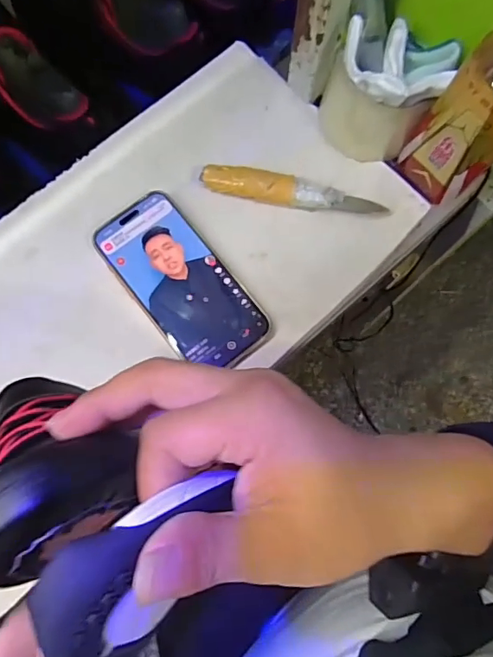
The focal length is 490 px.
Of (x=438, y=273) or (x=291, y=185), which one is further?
(x=438, y=273)

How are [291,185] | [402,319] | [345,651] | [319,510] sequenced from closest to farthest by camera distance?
1. [319,510]
2. [345,651]
3. [291,185]
4. [402,319]

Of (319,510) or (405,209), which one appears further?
(405,209)

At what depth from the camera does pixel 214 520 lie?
0.553ft

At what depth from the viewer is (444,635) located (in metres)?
0.29

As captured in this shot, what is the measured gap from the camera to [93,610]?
153 millimetres

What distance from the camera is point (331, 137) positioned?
455mm

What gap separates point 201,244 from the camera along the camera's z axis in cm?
42.7

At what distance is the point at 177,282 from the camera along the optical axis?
0.42 m

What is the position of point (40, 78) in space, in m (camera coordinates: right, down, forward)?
(-0.192, -0.233, 0.456)

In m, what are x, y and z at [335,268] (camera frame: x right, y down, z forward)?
(0.079, -0.054, 0.438)

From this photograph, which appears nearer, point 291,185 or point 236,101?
point 291,185

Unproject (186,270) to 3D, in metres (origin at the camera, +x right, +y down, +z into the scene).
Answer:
(-0.052, -0.050, 0.422)

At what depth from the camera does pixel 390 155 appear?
1.513ft

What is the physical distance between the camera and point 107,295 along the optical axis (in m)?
0.42

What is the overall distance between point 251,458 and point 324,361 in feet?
3.47

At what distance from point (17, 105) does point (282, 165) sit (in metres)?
0.27

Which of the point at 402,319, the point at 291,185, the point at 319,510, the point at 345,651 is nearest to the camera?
the point at 319,510

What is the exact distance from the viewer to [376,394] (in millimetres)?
1230

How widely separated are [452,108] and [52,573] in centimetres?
38.9

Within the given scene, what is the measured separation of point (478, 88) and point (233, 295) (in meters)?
0.23

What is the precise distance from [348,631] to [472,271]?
1.17 m

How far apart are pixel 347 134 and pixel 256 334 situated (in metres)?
0.20
